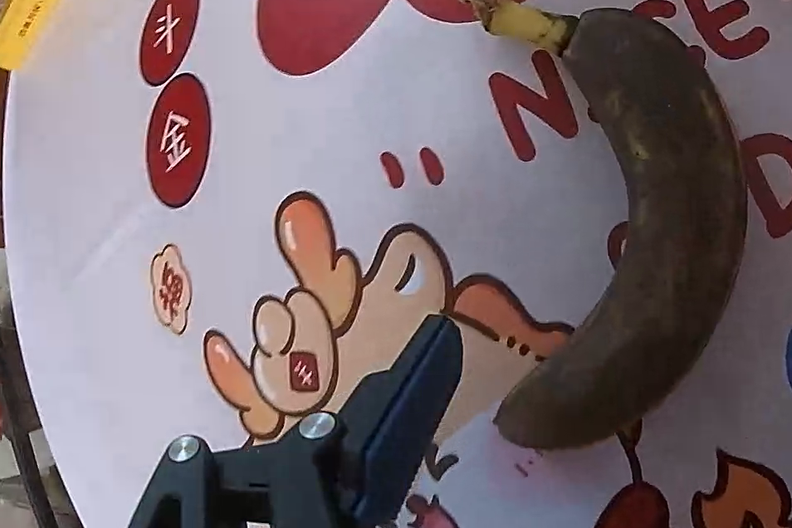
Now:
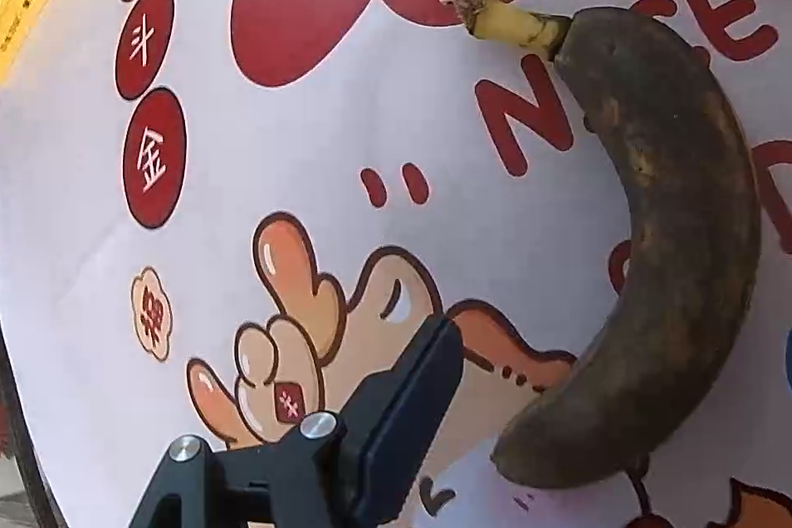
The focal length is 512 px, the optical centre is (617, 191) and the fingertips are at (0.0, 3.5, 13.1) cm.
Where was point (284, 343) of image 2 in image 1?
[301, 314]
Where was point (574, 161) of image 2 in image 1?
[578, 148]
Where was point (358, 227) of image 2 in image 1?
[376, 206]
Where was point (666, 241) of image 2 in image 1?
[661, 222]
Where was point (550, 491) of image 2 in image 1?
[548, 454]
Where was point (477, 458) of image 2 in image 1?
[481, 423]
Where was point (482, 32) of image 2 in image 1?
[497, 29]
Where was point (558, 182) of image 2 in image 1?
[563, 166]
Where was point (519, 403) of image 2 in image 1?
[521, 371]
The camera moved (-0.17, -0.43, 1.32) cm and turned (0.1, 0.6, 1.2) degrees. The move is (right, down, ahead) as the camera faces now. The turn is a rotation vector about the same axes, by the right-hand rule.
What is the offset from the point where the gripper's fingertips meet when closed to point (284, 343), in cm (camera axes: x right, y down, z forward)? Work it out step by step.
Same point in image 1: (301, 314)
Lens distortion: too large to triangulate
Depth ≈ 14.4 cm
Right of the camera ≈ -11.5 cm
Down from the camera ≈ 5.2 cm
From the fingertips = (right, down, depth) - fingertips = (-11.5, 5.2, 14.4) - (0.0, 3.5, 13.1) = (-11.5, 1.7, 1.3) cm
Between the fingers? no
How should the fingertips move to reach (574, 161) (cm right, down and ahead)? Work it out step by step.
Same point in image 1: (578, 148)
Lens distortion: small
Without the rotation = (578, 148) rotated by (-0.1, -0.6, -1.2) degrees = (572, 150)
Shift in y = 150 - 161 = -11 px
Pixels from centre = 150 - 191 = -41 px
Depth = (focal length * move down - pixels from centre * move ahead) / shift = (512 * (-0.43) - (-41) * 1.32) / (-11) = (-220.16 - (-54.12)) / (-11) = -166.04 / (-11) = 15.1 cm
Right of the camera = (x - centre x) * depth / focal length = (574 - 617) * 15.1 / 512 = -1.3 cm
Down from the camera = (y - centre y) * depth / focal length = (161 - 191) * 15.1 / 512 = -0.9 cm
From the fingertips = (right, down, depth) - fingertips = (-1.3, -0.9, 15.1) - (0.0, 3.5, 13.1) = (-1.3, -4.4, 2.0) cm
Between the fingers? no
